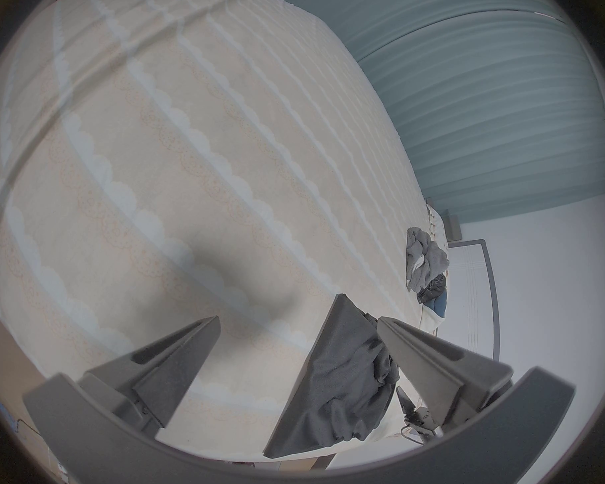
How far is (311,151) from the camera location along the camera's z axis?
223 millimetres

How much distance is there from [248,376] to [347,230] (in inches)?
8.74

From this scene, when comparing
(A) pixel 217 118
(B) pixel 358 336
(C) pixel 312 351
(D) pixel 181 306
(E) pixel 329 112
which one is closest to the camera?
(D) pixel 181 306

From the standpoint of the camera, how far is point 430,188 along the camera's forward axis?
1.333 metres

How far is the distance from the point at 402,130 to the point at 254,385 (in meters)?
1.608

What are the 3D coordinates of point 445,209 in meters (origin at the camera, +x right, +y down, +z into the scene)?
(1.447, -0.324, 1.418)

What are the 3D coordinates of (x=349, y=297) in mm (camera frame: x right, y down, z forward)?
(69, 81, 242)

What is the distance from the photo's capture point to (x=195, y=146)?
11.7cm

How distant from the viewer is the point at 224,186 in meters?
0.134

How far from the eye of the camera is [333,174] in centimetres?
25.3

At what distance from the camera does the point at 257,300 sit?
144mm

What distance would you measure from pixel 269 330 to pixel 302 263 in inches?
3.01

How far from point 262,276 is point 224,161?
0.108m

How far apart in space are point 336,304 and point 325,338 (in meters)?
0.046

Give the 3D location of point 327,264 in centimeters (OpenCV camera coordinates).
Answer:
(3.2, 2.8, 21.6)

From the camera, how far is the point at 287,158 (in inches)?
7.43

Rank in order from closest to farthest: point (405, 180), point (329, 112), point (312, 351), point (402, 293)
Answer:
point (312, 351)
point (329, 112)
point (402, 293)
point (405, 180)

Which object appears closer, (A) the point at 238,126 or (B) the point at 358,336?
(A) the point at 238,126

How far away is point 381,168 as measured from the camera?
17.31 inches

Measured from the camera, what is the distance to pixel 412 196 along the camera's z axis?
0.750 metres

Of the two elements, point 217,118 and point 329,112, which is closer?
point 217,118
